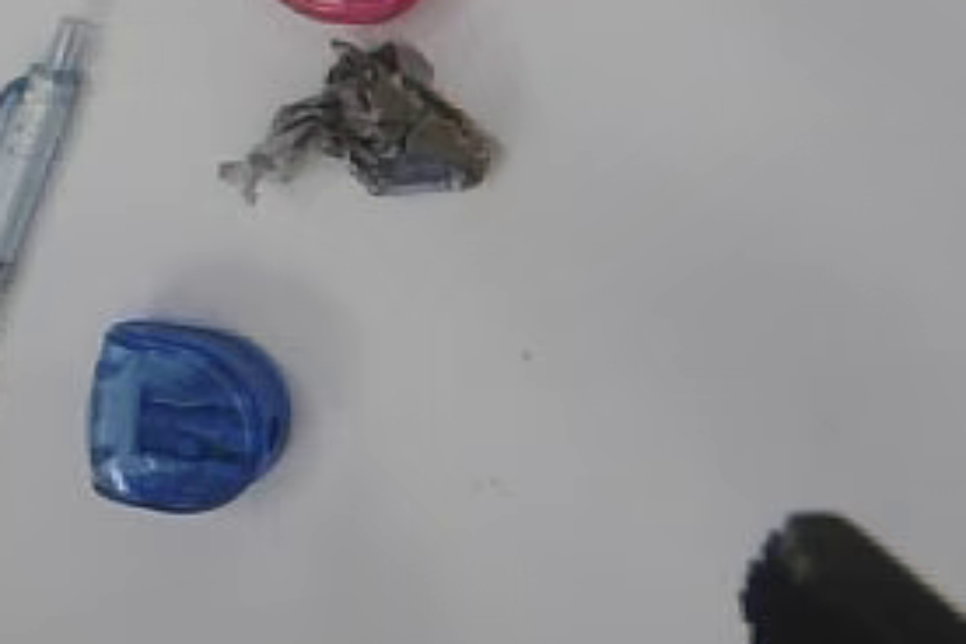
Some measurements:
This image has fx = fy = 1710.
will need to grip the blue pencil sharpener, how wide is it
Measure in centimeters.
4.0 centimeters
Distance of the blue pencil sharpener from the lens? Measure in centimeters.
34.7 centimeters
